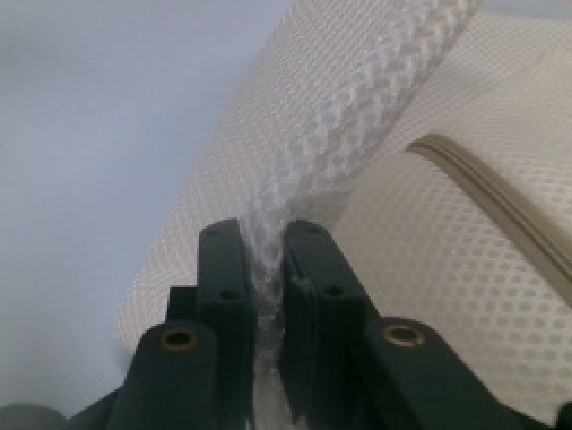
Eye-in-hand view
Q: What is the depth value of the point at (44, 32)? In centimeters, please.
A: 33.9 cm.
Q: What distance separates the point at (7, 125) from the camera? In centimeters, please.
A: 27.5 cm.
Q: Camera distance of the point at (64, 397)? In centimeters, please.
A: 17.4 cm.
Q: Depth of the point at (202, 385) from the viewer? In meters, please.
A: 0.060 m.
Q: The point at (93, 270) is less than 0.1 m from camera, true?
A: No.
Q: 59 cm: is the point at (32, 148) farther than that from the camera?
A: No.
